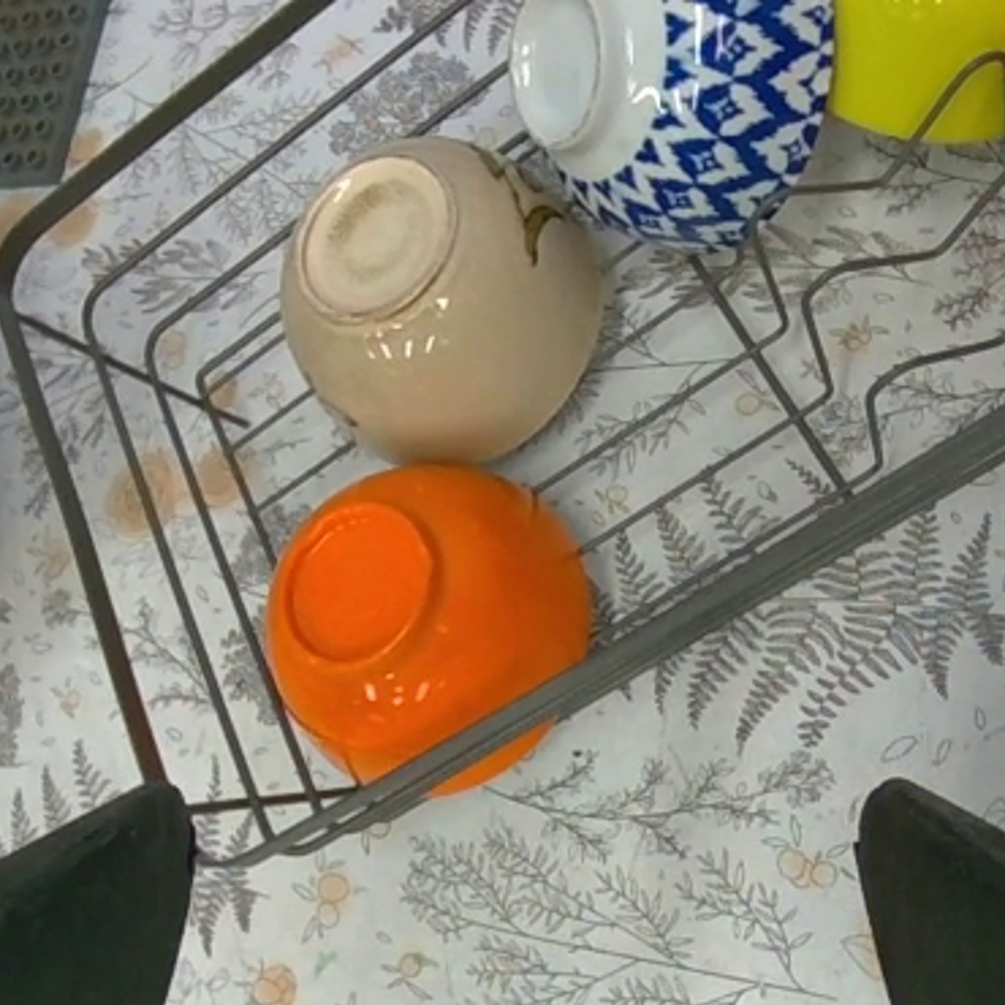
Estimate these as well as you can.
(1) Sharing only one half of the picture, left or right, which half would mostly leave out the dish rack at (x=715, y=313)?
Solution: left
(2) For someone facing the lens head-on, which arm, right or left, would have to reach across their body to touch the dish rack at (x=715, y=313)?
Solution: right
